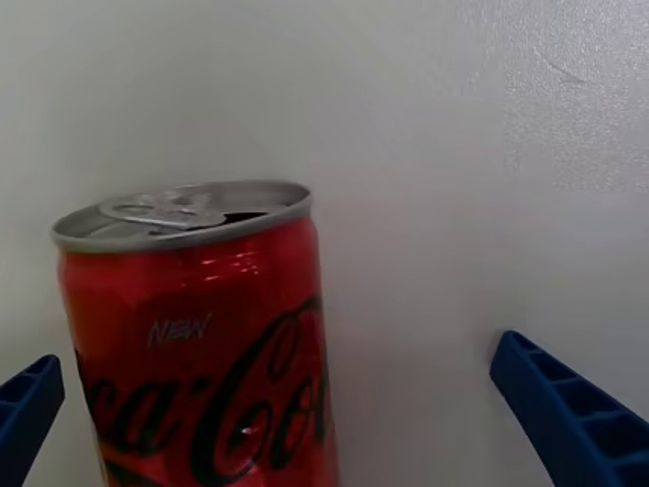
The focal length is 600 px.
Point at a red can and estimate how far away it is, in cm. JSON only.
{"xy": [210, 421], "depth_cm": 10.2}
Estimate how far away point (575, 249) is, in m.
0.132
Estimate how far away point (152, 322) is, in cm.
9.9
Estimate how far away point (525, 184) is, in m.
0.131
